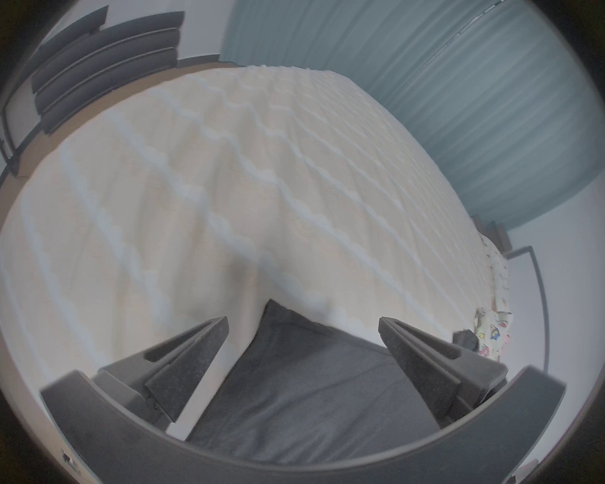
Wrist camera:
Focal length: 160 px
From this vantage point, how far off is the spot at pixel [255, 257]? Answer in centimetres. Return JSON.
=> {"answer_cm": 13.6}
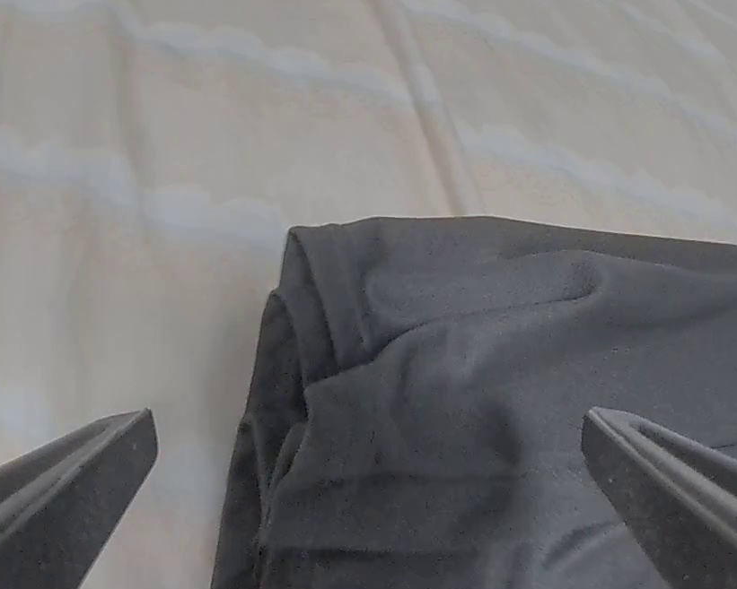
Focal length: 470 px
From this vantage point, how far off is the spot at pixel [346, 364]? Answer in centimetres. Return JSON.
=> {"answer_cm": 13.7}
